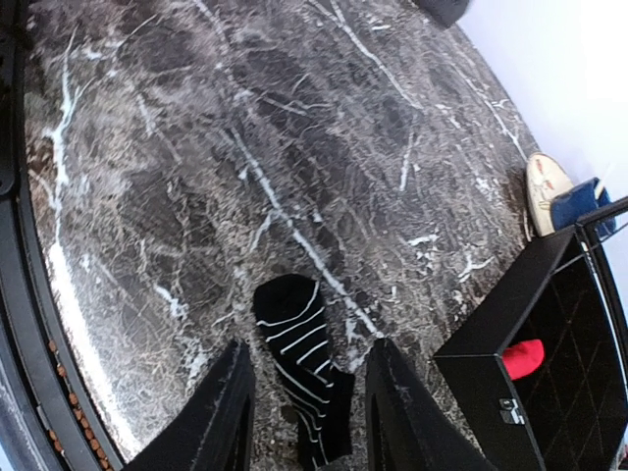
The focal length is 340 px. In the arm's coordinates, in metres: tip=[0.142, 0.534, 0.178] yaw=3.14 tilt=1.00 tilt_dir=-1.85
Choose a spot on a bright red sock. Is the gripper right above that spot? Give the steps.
Bright red sock: pixel (524, 357)
Going straight down, the gripper lands at: (219, 349)
Offset right in the image ≈ 0.263 m
Offset up in the image ≈ -0.022 m
Image right, in the arm's axes = (cos(yaw), sin(yaw)) = (cos(3.14), sin(3.14)) = (-1.000, 0.002)
Image up, in the arm's axes = (-sin(yaw), cos(yaw)) = (-0.002, -1.000)
Move = offset right * image right + offset up * image up = 0.263 * (-1.000, 0.002) + (-0.022) * (-0.002, -1.000) = (-0.263, 0.023) m
Target = tip + move = (0.142, 0.534) + (-0.263, 0.023) = (-0.121, 0.557) m
Distance to move = sqrt((-0.263)^2 + 0.023^2) = 0.264 m
Lined up (within 0.02 m)? 0.264 >= 0.02, so no
